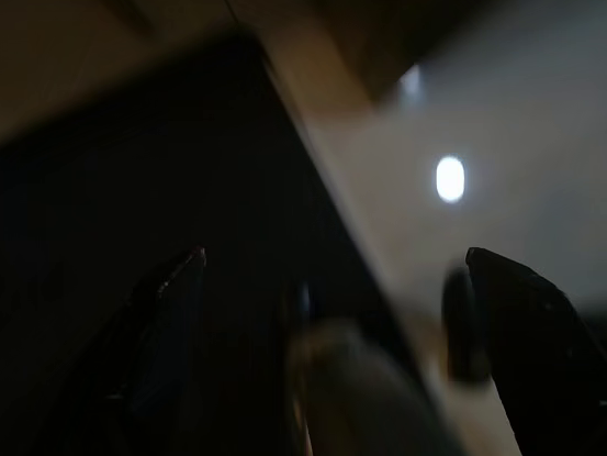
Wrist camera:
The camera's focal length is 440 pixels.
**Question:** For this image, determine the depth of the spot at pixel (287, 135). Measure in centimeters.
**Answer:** 69.3 cm, roughly.

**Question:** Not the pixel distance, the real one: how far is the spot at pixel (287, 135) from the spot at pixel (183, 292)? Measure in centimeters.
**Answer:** Estimated: 62.1 cm.

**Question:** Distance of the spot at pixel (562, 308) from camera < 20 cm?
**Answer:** Yes

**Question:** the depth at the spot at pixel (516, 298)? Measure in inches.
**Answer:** About 3.4 in from the camera.

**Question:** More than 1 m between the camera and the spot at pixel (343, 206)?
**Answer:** No

